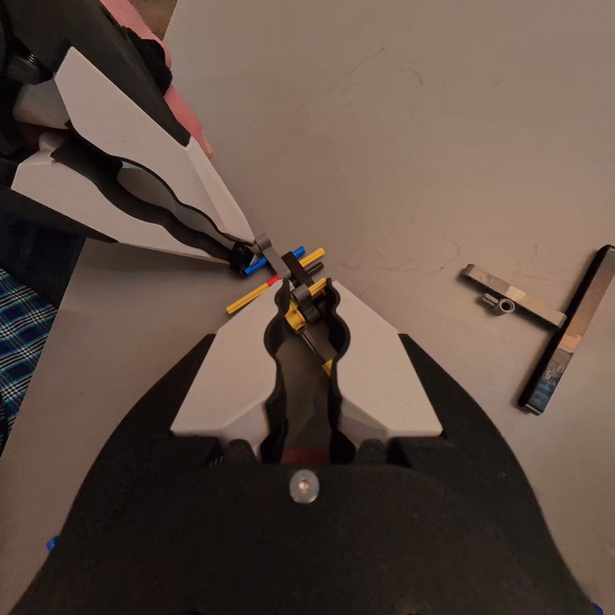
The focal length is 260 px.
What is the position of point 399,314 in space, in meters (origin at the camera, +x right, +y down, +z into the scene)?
(0.055, 0.004, 0.155)

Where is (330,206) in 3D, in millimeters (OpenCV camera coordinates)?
(16, -70, 178)

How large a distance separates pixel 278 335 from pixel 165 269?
0.412ft

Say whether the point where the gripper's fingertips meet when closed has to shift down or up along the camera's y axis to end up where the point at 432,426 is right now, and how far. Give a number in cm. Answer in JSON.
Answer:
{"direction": "down", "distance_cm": 4.4}

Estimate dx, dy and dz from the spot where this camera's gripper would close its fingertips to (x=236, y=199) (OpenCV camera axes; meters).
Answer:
(-0.052, -0.064, 0.037)

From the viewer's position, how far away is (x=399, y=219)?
16.9 centimetres

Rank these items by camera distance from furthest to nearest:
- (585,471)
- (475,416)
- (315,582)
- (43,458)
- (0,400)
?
(0,400) > (43,458) > (585,471) > (475,416) > (315,582)

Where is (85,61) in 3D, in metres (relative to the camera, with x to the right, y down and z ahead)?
(-0.076, -0.084, 0.088)

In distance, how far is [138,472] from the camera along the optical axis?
0.179 ft

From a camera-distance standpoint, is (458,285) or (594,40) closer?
(458,285)

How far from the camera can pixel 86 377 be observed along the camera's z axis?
17.3 centimetres

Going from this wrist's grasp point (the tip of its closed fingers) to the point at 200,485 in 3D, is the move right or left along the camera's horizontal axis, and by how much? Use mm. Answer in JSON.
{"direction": "left", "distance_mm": 21}

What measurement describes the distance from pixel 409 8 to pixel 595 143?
0.17 meters

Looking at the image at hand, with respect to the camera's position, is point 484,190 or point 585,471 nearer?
point 585,471

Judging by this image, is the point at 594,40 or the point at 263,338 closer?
the point at 263,338

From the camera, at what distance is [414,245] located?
0.16 m

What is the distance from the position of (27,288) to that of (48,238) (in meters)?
0.05

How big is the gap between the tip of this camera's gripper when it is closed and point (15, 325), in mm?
227

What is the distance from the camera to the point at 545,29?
0.19m

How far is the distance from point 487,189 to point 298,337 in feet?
0.50

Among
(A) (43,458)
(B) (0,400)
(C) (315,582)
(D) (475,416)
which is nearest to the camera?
(C) (315,582)

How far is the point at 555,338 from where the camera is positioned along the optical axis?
0.14 metres

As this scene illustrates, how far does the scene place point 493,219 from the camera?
160 mm

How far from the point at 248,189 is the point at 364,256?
0.10 metres

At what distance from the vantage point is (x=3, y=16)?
0.08 metres

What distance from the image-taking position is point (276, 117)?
0.662 feet
